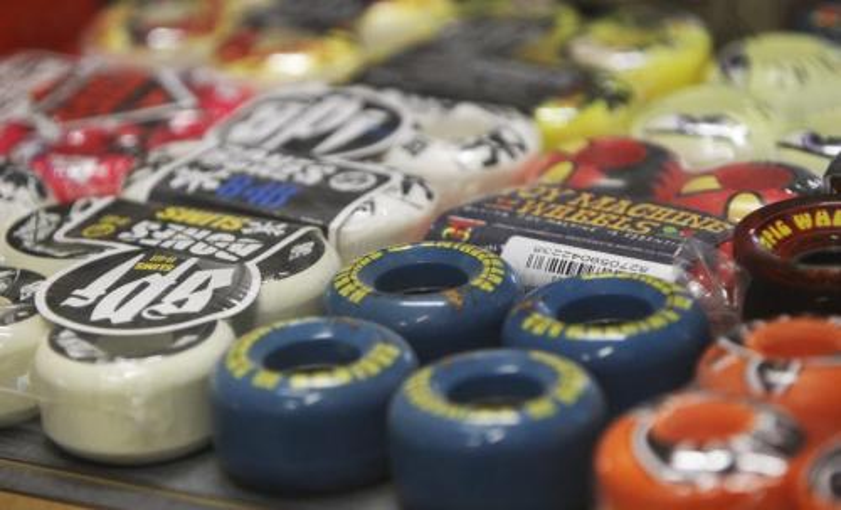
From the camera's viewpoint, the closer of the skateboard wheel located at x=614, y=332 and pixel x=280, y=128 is the skateboard wheel located at x=614, y=332.
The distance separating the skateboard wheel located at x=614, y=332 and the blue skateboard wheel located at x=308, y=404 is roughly 80 mm.
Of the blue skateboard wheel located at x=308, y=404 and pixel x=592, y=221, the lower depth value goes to the blue skateboard wheel located at x=308, y=404.
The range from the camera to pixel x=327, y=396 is 545 mm.
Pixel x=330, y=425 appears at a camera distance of 547 mm.
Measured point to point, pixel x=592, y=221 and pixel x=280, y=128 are 154 mm apart.
